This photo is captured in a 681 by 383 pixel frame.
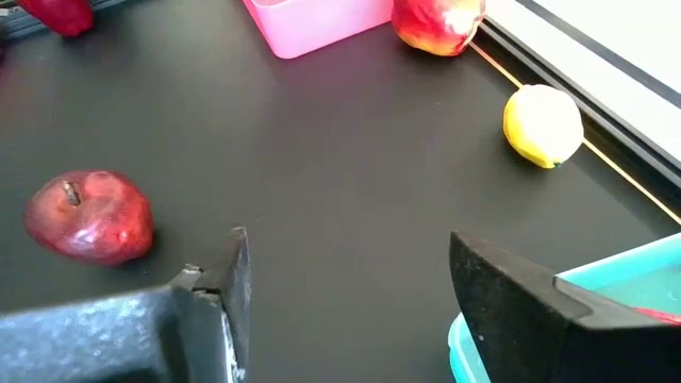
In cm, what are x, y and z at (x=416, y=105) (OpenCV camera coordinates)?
(7.2, -8.0, 32.5)

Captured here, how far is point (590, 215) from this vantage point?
0.826ft

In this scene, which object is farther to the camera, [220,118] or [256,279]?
[220,118]

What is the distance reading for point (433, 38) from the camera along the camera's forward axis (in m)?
0.327

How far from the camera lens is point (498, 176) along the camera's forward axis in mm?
277

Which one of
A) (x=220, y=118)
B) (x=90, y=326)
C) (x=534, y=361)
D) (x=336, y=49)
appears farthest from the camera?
(x=336, y=49)

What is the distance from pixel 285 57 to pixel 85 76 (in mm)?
242

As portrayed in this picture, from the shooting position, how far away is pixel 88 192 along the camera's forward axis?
22.8cm

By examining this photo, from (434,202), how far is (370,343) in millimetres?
114

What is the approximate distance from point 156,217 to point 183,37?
254 mm

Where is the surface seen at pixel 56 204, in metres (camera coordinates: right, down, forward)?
(-0.183, 0.008, 0.222)

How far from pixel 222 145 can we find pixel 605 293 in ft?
1.039

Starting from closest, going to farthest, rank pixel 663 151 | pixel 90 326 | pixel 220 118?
pixel 90 326, pixel 663 151, pixel 220 118

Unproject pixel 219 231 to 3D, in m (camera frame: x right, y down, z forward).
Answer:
(-0.095, 0.031, 0.276)

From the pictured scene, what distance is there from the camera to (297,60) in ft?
1.239

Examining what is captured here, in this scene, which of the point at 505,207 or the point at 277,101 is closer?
the point at 505,207

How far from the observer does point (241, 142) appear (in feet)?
1.063

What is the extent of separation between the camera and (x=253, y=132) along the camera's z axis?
1.077 feet

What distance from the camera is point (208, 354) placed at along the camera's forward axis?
0.172 ft

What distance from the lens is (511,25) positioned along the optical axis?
36.3cm

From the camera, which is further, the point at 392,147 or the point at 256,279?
the point at 392,147

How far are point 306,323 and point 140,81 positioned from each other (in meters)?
0.331

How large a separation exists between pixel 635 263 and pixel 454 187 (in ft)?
0.393
